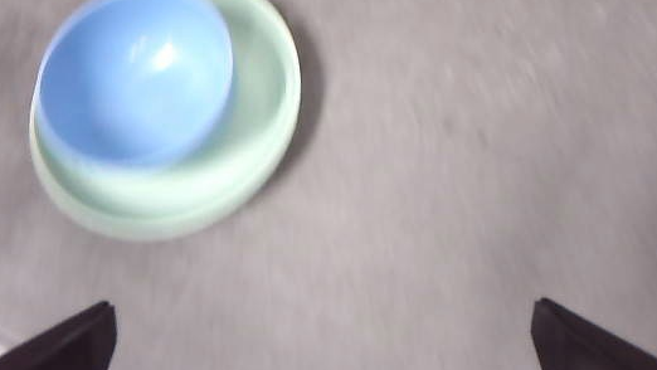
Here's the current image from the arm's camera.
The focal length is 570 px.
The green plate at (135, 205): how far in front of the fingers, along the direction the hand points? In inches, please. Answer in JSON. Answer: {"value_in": 10.4}
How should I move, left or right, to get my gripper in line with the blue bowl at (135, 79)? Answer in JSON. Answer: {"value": "left"}
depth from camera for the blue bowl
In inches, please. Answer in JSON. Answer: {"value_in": 16.4}
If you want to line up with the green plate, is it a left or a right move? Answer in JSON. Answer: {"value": "left"}
